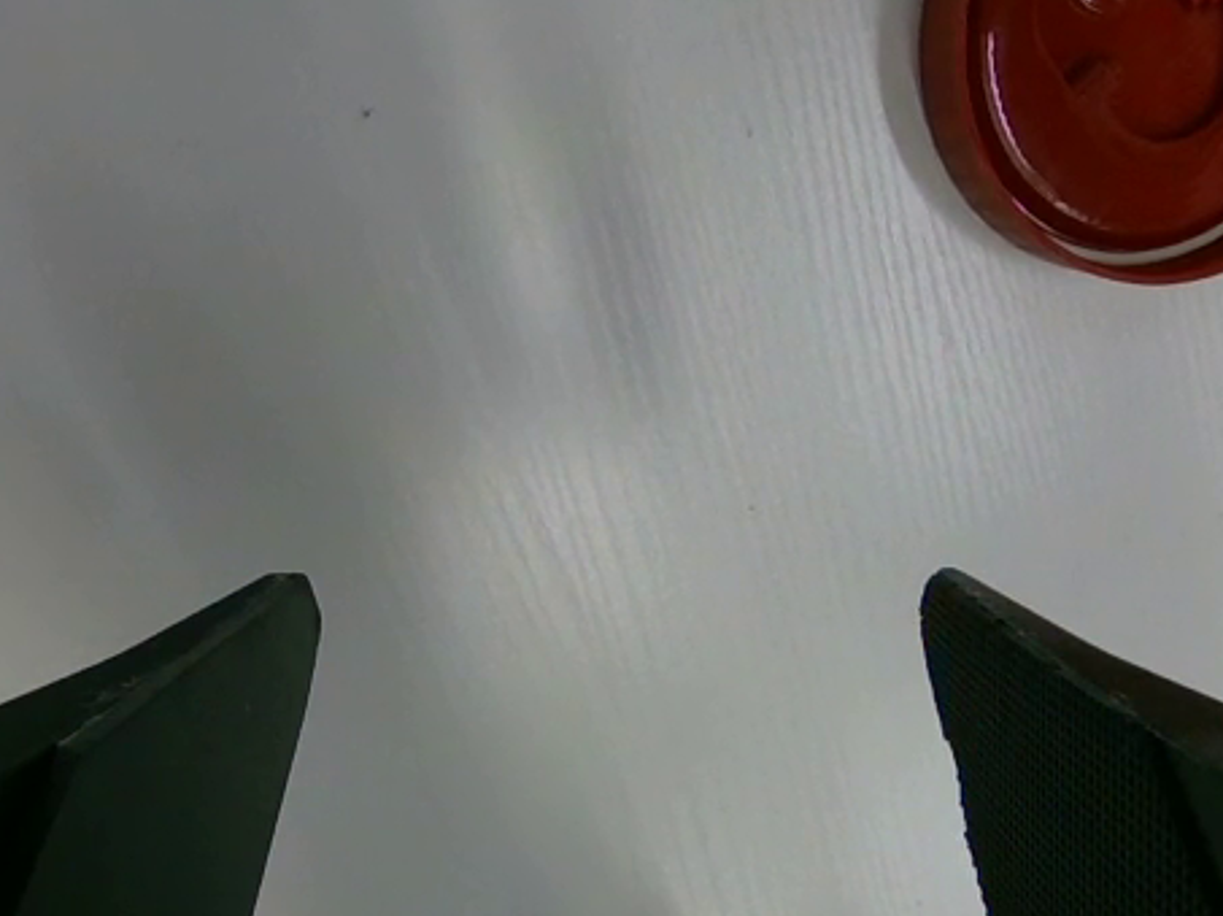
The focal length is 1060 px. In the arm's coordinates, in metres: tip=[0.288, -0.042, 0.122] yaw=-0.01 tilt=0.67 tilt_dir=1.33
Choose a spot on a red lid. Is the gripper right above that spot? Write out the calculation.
Red lid: pixel (1170, 31)
Spot straight below the gripper: (536, 447)
Error right in the image ≈ 0.154 m
Error up in the image ≈ 0.097 m
Image right, in the arm's axes = (cos(yaw), sin(yaw)) = (cos(-0.01), sin(-0.01)) = (1.000, -0.010)
Image up, in the arm's axes = (-sin(yaw), cos(yaw)) = (0.010, 1.000)
Move = error right × image right + error up × image up = 0.154 × (1.000, -0.010) + 0.097 × (0.010, 1.000) = (0.155, 0.095) m
Target = tip + move = (0.288, -0.042) + (0.155, 0.095) = (0.443, 0.053) m
Length of the move = √(0.155² + 0.095²) = 0.182 m
Lined up (within 0.02 m)? 0.182 ≥ 0.02, so no
